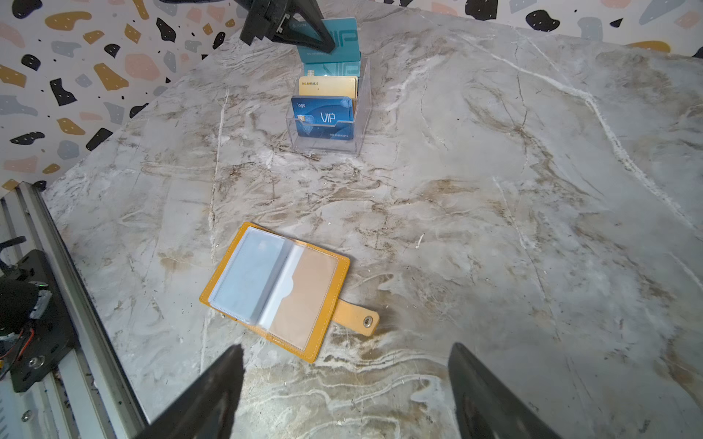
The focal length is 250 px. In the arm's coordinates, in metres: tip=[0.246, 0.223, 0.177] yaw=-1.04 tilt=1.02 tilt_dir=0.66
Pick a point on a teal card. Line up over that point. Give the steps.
Teal card: pixel (343, 36)
Spot straight below the gripper: (379, 367)
Gap right in the image ~ -0.012 m
Gap up in the image ~ 0.345 m
Image right, in the arm's axes = (cos(yaw), sin(yaw)) = (cos(-1.04), sin(-1.04)) = (0.506, -0.862)
Image up, in the arm's axes = (-sin(yaw), cos(yaw)) = (0.862, 0.506)
Move = gap right * image right + gap up * image up = -0.012 * (0.506, -0.862) + 0.345 * (0.862, 0.506) = (0.291, 0.185) m
New position = tip + move = (0.246, 0.223) + (0.291, 0.185) = (0.537, 0.408) m
Length of the move = sqrt(0.291**2 + 0.185**2) = 0.345 m
Lined up already (within 0.02 m)? 0.345 >= 0.02, so no
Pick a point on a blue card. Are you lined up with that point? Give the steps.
Blue card: pixel (323, 116)
Spot straight below the gripper: (379, 367)
Gap right in the image ~ -0.053 m
Gap up in the image ~ 0.286 m
Image right, in the arm's axes = (cos(yaw), sin(yaw)) = (cos(-1.04), sin(-1.04)) = (0.506, -0.862)
Image up, in the arm's axes = (-sin(yaw), cos(yaw)) = (0.862, 0.506)
Move = gap right * image right + gap up * image up = -0.053 * (0.506, -0.862) + 0.286 * (0.862, 0.506) = (0.220, 0.190) m
New position = tip + move = (0.246, 0.223) + (0.220, 0.190) = (0.466, 0.413) m
Length of the move = sqrt(0.220**2 + 0.190**2) = 0.291 m
Lined up (within 0.02 m)? 0.291 >= 0.02, so no
